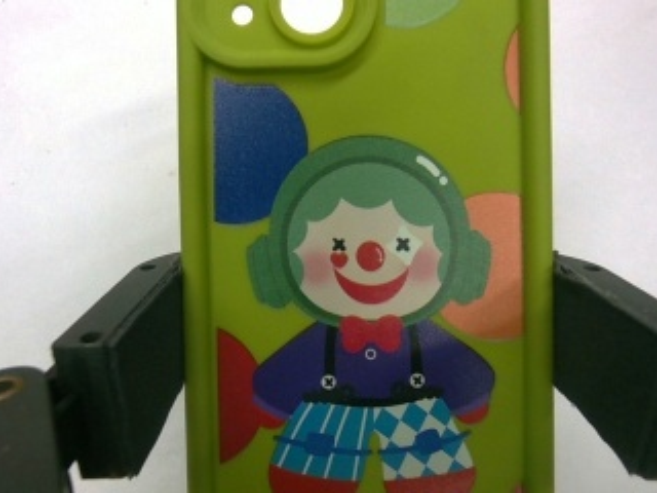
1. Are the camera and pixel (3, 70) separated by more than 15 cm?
Yes
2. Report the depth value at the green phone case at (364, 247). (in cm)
8.2 cm
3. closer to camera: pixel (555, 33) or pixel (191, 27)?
Pixel (191, 27)
